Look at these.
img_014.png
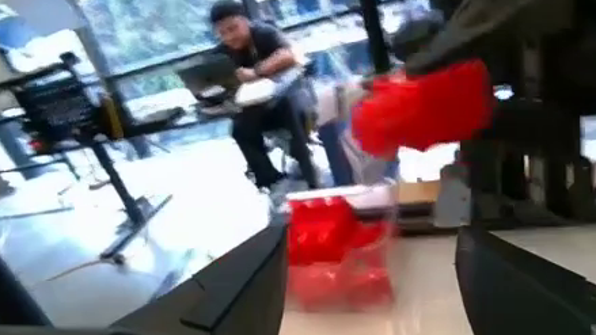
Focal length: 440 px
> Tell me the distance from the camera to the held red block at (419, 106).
0.18 m
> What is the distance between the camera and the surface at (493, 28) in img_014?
0.19 m
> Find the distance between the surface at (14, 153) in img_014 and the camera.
4.42 m
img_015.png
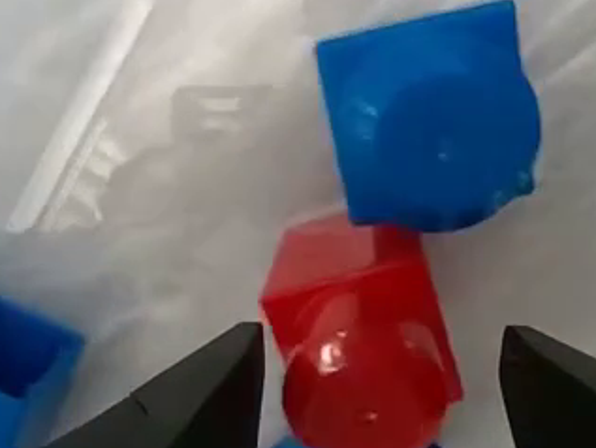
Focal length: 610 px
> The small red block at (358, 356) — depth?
0.09 m
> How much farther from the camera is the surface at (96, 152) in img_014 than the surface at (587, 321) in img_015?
2.77 m
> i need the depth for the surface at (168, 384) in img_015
0.08 m
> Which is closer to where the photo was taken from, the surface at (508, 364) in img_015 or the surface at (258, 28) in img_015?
the surface at (508, 364) in img_015
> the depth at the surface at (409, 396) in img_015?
0.09 m
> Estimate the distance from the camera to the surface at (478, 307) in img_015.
0.15 m
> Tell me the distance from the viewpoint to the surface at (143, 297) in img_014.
2.34 m
